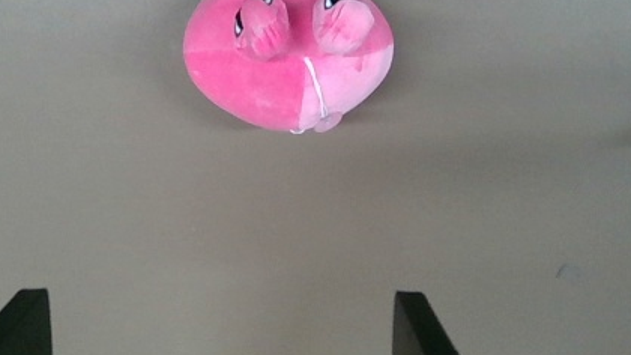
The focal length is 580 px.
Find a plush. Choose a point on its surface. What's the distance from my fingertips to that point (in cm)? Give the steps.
Where the fingertips would meet: at (222, 326), depth ≈ 16.4 cm
Plush: at (289, 47), depth ≈ 46.0 cm
Ahead = object depth - fingertip depth = 46.0 - 16.4 = 29.6 cm
Right of the fingertips ≈ 3.4 cm
Down from the fingertips ≈ -10.8 cm
Total distance = √(ahead² + right² + down²) = √(29.6² + 3.4² + (-10.8)²) = 31.7 cm
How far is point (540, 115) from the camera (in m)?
0.619
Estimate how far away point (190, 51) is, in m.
0.521
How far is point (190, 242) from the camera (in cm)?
64.5
